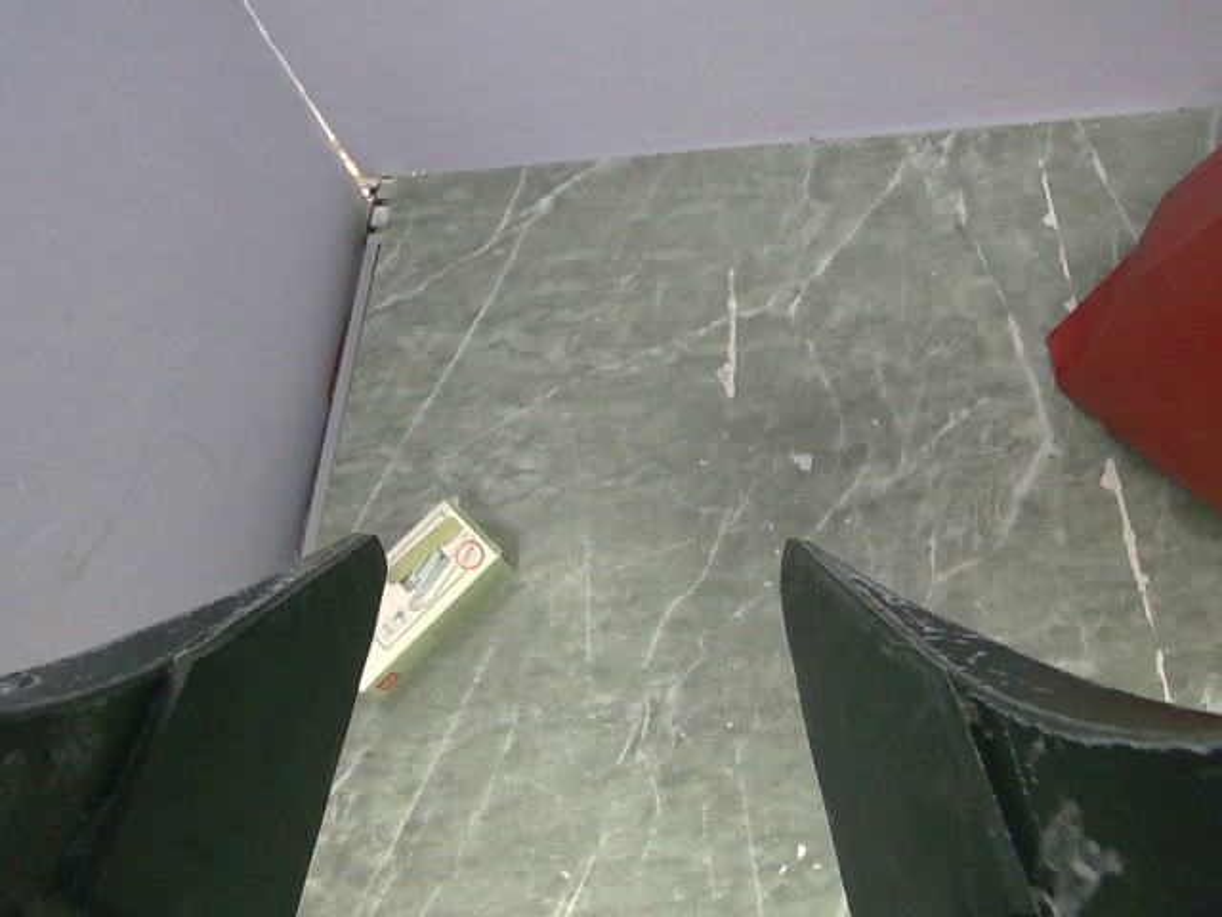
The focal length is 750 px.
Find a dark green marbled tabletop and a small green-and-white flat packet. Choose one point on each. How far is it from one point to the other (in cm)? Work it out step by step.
Dark green marbled tabletop: at (764, 440), depth: about 48.3 cm
Small green-and-white flat packet: at (436, 583), depth: about 44.1 cm
Difference across the image: about 22.0 cm
Depth difference = 48.3 - 44.1 = 4.2 cm
Straight-line distance = sqrt(difference across the image^2 + depth difference^2) = sqrt(22.0^2 + 4.2^2) = 22.4 cm
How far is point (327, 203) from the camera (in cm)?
59.2
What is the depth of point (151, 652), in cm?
8.6
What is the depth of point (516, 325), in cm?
55.1
